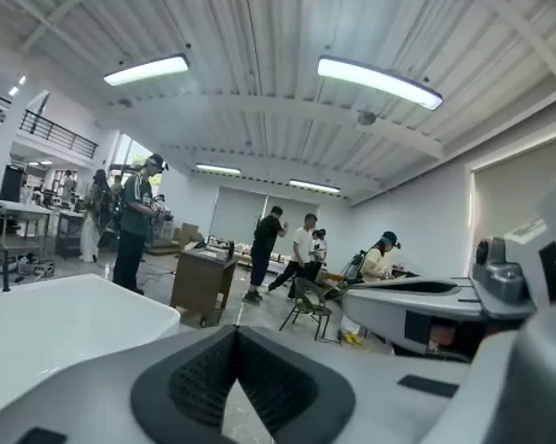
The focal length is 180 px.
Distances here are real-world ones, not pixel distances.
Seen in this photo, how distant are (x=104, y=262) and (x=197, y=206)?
2990 millimetres

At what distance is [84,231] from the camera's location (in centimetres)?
189.2

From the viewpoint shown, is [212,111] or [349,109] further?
[212,111]

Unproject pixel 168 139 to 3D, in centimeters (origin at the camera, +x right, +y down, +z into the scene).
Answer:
(-240.1, -197.6, 355.0)

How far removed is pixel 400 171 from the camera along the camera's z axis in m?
3.34

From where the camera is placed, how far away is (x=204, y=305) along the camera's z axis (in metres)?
1.50

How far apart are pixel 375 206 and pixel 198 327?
14.472 feet

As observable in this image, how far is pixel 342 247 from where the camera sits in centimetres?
502.7

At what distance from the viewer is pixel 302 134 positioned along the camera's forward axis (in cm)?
300.7

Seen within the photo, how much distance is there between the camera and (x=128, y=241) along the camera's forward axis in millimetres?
1474

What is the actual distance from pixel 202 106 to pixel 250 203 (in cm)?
296.8

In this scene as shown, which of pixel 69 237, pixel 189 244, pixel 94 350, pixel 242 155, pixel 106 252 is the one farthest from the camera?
pixel 189 244

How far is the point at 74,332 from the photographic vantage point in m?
0.45

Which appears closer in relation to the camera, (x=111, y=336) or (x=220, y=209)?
(x=111, y=336)

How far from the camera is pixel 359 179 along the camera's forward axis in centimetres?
408.2

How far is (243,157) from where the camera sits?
161.21 inches

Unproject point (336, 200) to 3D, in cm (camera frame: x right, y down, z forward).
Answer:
(160.3, -58.1, 508.4)

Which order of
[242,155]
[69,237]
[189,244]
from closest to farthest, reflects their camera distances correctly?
[69,237] < [242,155] < [189,244]

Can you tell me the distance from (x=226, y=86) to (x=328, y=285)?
4487 millimetres

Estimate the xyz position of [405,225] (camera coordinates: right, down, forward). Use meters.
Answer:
(2.337, 0.020, 3.183)

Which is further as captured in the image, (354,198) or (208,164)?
(354,198)

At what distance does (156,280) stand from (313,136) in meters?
3.51

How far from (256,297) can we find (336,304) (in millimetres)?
1915
